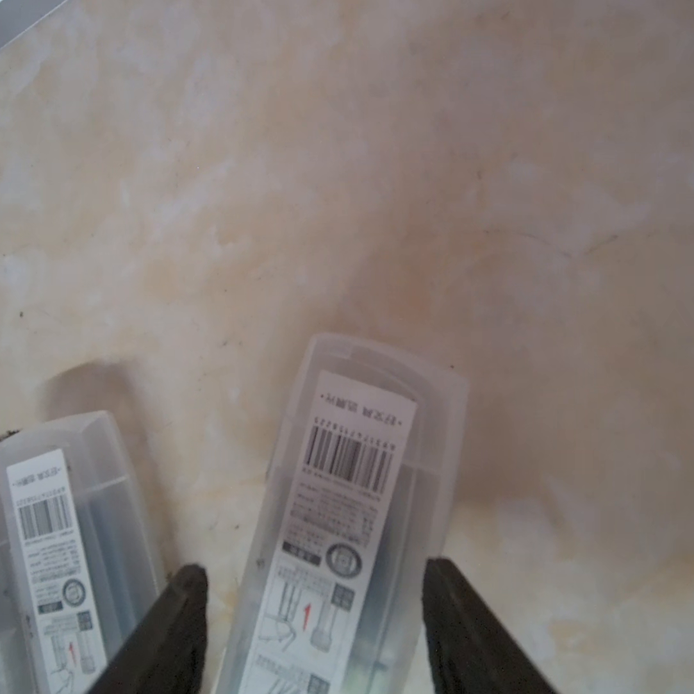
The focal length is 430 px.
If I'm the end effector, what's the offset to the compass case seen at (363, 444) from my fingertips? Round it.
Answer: The compass case seen at (363, 444) is 1 cm to the right, 2 cm up and 2 cm forward.
